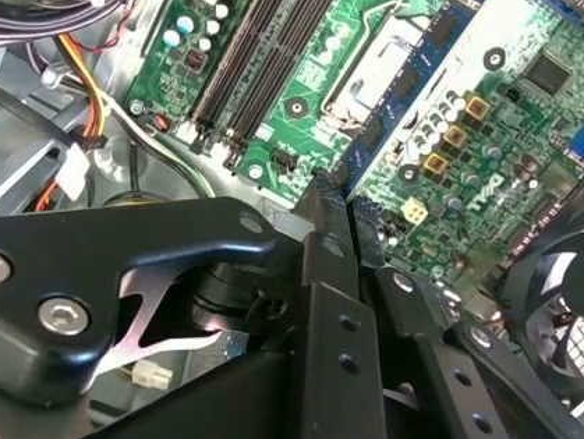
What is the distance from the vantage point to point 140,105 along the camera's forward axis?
11.63 inches

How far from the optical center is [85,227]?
90 mm

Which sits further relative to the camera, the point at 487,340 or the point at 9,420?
the point at 487,340

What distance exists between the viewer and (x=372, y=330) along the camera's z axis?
9.3 cm

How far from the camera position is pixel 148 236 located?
95 mm

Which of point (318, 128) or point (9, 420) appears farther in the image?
point (318, 128)

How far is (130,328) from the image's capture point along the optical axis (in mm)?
92

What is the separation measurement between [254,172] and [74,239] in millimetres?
230

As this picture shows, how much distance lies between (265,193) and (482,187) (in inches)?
4.99

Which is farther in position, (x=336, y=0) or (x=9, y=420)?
(x=336, y=0)

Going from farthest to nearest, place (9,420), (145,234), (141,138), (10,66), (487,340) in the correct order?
1. (141,138)
2. (10,66)
3. (487,340)
4. (145,234)
5. (9,420)

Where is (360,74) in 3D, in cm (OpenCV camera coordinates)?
(3.5, -7.4, 28.8)

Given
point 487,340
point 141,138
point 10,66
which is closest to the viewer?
point 487,340

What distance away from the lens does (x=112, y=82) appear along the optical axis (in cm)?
29.6

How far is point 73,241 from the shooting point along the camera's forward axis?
8.5cm

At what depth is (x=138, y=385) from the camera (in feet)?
0.949

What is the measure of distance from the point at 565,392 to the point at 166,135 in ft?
0.761

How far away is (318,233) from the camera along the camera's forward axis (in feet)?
0.409

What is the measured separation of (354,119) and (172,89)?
0.097m

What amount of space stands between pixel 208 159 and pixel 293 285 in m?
0.220

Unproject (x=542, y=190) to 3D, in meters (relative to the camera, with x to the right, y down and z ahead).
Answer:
(0.147, -0.017, 0.324)

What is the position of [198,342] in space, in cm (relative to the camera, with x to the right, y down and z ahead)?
(-1.8, 2.3, 10.5)

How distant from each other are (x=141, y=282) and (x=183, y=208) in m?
0.021
